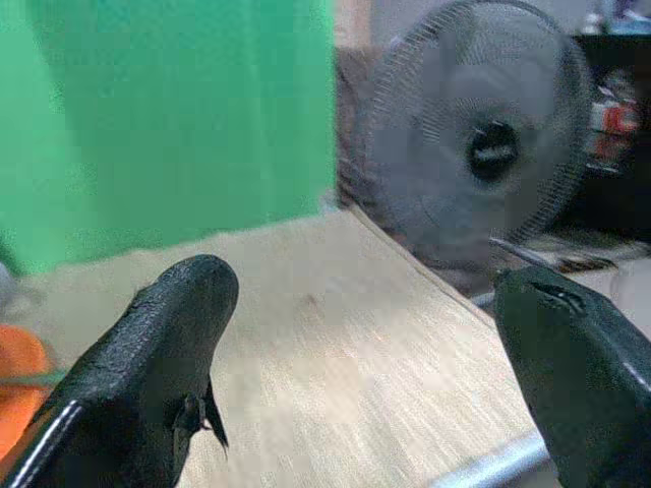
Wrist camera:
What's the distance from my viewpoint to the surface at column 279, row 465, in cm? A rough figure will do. 22
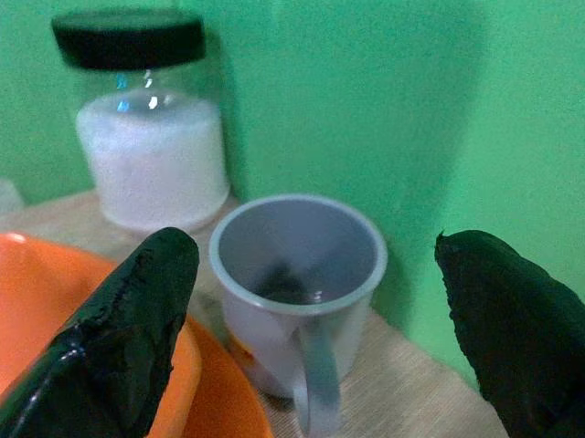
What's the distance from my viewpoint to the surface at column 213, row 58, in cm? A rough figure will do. 29
